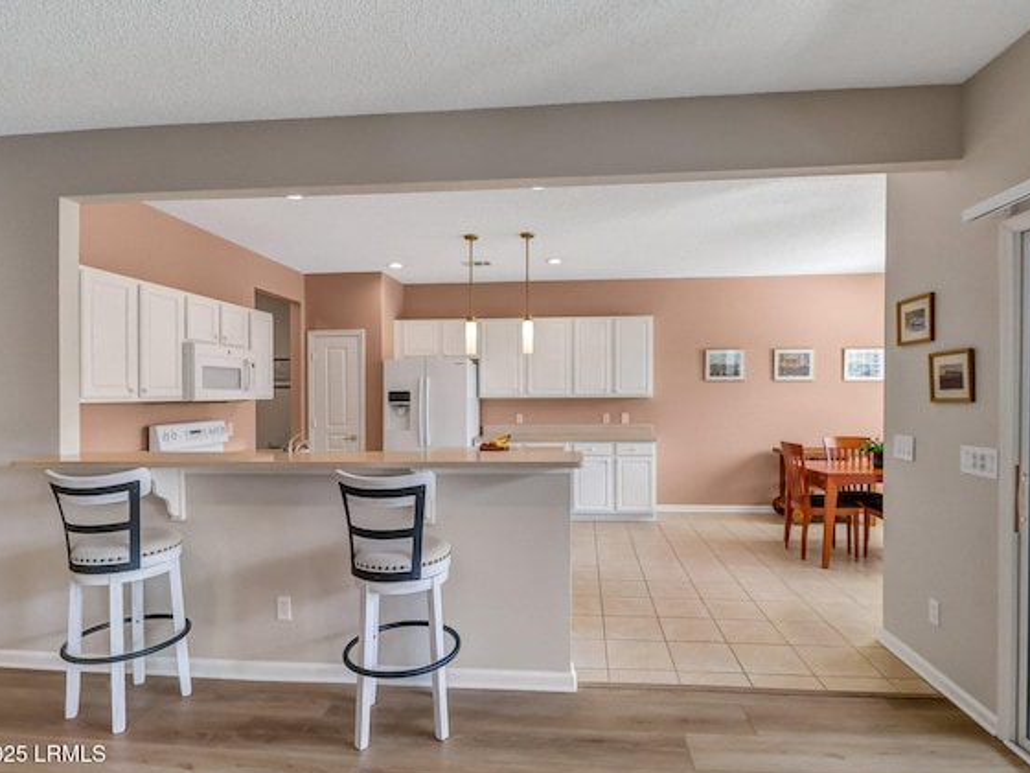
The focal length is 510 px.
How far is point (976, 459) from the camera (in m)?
2.13
